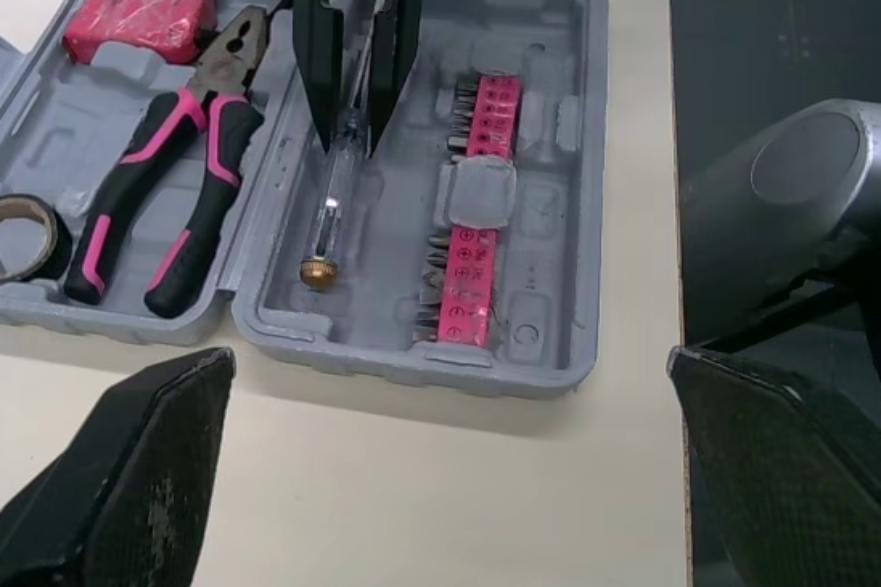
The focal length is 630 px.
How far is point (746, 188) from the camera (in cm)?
35.2
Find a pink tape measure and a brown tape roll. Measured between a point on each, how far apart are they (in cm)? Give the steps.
Pink tape measure: pixel (134, 13), depth ≈ 28.3 cm
Brown tape roll: pixel (8, 206), depth ≈ 24.4 cm
Offset across the image ≈ 9.9 cm
Depth offset = 28.3 - 24.4 = 3.9 cm
Distance = √(offset across the image² + depth offset²) = √(9.9² + 3.9²) = 10.6 cm
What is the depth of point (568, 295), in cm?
21.7
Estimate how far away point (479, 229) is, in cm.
22.2
